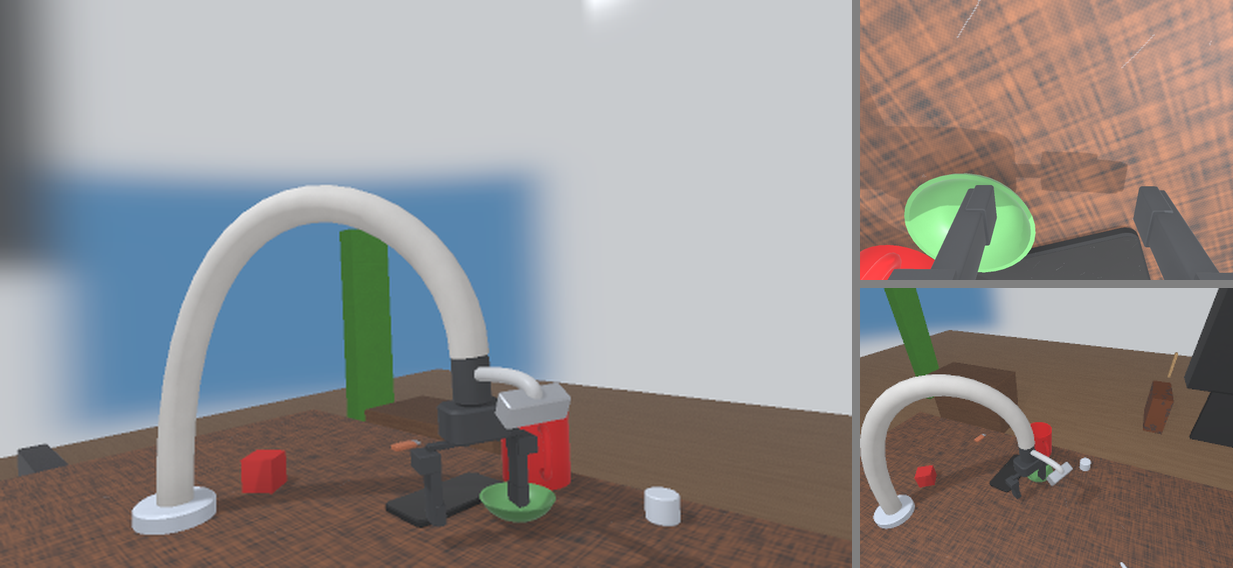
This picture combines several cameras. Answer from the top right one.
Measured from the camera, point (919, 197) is 16.0 cm away.
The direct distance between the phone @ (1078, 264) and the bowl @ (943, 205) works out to 10.9 cm.
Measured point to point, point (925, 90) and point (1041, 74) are 6.7 cm apart.
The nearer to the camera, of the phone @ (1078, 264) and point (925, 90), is point (925, 90).
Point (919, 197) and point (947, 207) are 2.6 cm apart.
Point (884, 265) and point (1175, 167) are 19.1 cm apart.
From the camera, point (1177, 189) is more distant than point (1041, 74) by 3.1 cm.
